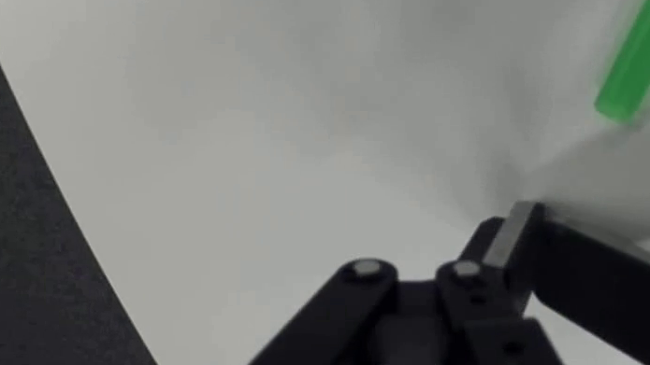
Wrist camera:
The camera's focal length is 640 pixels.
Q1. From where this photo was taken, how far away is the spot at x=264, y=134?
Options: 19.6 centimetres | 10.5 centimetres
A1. 19.6 centimetres

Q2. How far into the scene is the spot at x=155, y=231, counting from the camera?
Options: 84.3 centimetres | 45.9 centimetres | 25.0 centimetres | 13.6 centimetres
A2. 25.0 centimetres

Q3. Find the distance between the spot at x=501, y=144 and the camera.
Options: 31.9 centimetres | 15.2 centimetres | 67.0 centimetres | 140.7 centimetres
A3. 15.2 centimetres

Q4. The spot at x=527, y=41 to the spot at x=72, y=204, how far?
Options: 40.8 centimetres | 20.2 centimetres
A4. 20.2 centimetres

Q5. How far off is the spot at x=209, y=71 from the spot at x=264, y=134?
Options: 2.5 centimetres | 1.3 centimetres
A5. 2.5 centimetres

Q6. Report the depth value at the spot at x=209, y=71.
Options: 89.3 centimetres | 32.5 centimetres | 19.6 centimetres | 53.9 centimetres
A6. 19.6 centimetres

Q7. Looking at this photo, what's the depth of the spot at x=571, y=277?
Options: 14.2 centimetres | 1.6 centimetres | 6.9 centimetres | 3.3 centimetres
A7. 14.2 centimetres

